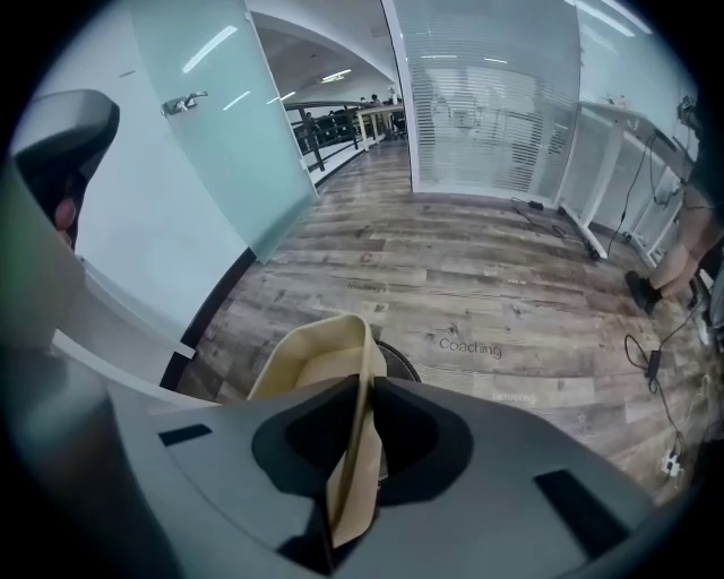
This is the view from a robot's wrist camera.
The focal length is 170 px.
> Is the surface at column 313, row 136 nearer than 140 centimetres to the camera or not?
no
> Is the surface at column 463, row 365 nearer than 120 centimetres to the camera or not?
yes
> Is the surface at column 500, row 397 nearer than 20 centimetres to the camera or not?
no
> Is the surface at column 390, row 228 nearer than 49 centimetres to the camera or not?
no
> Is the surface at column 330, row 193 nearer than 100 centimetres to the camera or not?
no
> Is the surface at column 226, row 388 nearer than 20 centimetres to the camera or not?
no
